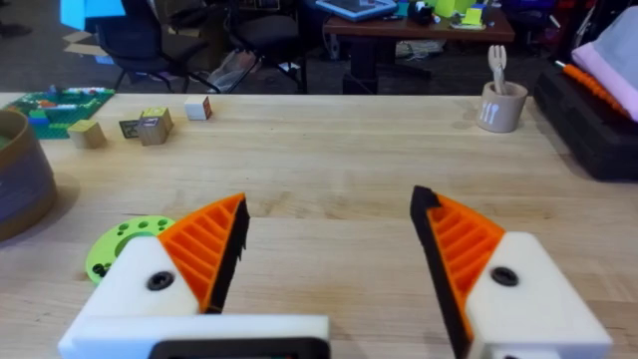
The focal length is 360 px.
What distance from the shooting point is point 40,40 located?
10.843 feet

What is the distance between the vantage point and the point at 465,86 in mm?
2313

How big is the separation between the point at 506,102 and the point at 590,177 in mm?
141

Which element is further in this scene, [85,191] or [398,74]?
[398,74]

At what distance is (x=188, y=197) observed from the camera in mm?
427

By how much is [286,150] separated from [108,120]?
0.299 meters

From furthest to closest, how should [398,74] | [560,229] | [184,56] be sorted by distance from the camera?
[398,74] → [184,56] → [560,229]

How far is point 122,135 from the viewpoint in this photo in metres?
0.536

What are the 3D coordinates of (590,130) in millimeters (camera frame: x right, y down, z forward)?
(327, -54, 446)

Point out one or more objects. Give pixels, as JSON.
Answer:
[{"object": "lime-green disc", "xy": [117, 248]}]

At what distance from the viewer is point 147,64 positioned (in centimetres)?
204.6

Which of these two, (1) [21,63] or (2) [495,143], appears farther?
(1) [21,63]

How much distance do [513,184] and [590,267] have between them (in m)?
0.122

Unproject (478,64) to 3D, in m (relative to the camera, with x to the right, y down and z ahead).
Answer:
(1.096, -0.777, 2.568)

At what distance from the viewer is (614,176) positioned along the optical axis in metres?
0.439

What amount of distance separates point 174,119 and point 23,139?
0.215 meters

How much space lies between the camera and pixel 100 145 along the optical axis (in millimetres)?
516

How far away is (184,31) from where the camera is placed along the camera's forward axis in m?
2.342
